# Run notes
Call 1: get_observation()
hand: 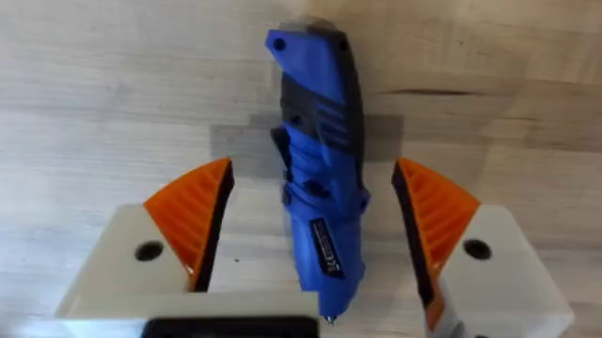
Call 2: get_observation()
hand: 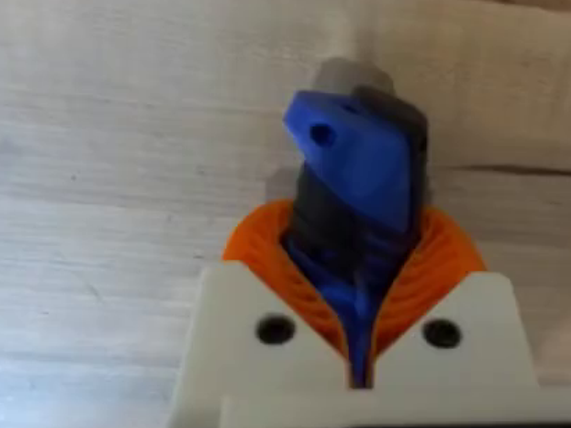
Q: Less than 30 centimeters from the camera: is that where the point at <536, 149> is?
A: yes
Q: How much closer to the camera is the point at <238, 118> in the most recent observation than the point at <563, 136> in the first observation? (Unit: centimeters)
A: 4.6 centimeters
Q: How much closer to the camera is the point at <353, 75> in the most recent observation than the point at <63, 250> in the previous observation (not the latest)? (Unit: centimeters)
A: 10.9 centimeters
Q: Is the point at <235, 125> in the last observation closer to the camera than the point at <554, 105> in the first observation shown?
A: yes
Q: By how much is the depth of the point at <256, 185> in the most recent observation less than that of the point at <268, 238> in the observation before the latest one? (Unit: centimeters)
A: 7.4 centimeters
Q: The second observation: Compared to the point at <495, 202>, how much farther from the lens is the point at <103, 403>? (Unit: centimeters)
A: 7.8 centimeters
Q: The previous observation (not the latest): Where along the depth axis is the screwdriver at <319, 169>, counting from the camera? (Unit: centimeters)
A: 20.1 centimeters
